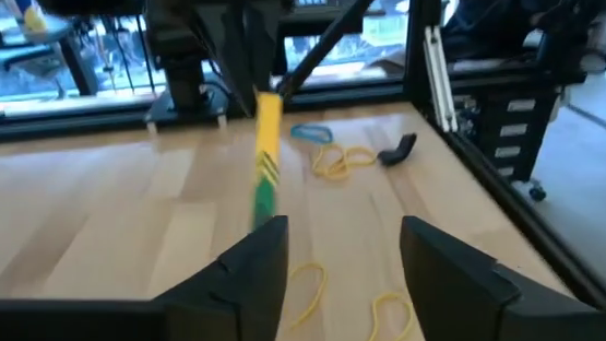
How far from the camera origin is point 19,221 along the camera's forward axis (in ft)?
1.266

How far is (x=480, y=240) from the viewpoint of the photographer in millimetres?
309

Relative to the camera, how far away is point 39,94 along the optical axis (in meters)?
2.857

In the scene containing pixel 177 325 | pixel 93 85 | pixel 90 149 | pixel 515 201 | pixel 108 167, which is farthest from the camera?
pixel 93 85

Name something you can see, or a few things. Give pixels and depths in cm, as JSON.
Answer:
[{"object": "table", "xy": [88, 207], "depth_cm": 39.9}, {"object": "yellow box", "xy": [266, 166], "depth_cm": 15.7}]

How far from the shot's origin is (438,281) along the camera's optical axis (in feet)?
0.262

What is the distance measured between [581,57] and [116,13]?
0.648 m

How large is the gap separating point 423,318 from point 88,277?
1.039 ft

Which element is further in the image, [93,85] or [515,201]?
[93,85]

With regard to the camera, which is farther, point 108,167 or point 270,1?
point 108,167

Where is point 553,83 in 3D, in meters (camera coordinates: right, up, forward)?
(0.404, 0.140, 0.556)

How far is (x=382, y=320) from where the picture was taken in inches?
9.96

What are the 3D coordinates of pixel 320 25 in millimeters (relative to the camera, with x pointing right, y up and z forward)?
(45, 370, 901)

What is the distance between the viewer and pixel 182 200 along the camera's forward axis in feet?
1.295

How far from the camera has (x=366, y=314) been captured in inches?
10.18

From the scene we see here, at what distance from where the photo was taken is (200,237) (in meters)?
0.343

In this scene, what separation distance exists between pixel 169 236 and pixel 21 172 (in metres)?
0.283

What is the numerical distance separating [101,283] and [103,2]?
8.98 inches
